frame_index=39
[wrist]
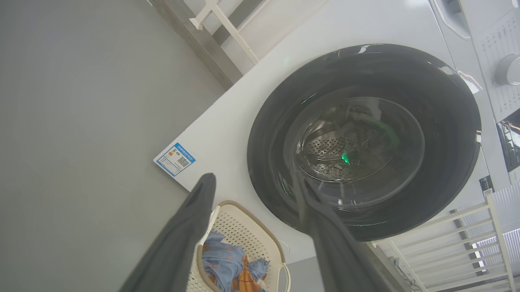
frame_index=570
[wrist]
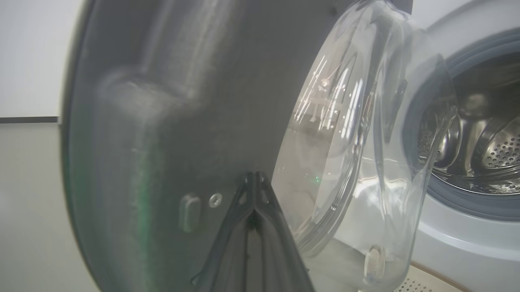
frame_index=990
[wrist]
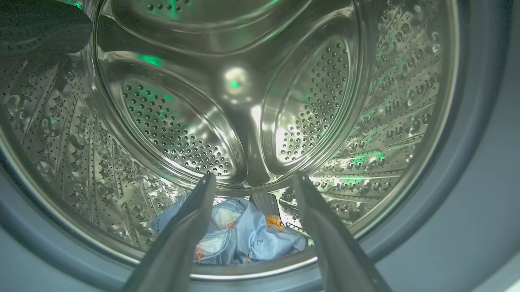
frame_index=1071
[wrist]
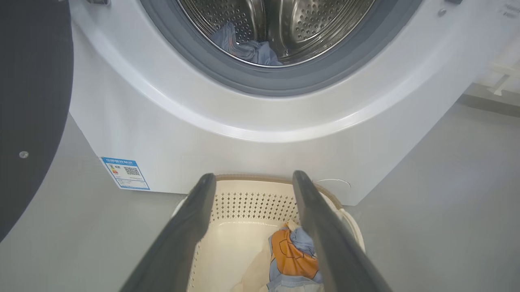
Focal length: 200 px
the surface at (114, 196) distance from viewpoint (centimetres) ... 46
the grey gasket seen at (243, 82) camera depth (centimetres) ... 28
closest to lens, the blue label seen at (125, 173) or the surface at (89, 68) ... surface at (89, 68)
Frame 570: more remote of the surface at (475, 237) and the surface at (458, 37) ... surface at (475, 237)
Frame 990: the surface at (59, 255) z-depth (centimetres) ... 13
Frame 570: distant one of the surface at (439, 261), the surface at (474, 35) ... surface at (439, 261)
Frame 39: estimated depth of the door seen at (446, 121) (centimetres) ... 36
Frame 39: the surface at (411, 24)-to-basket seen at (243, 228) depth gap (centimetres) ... 26
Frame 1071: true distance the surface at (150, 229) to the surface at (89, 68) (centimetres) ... 32
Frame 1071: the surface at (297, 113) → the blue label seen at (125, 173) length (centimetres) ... 36
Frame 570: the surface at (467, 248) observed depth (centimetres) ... 40
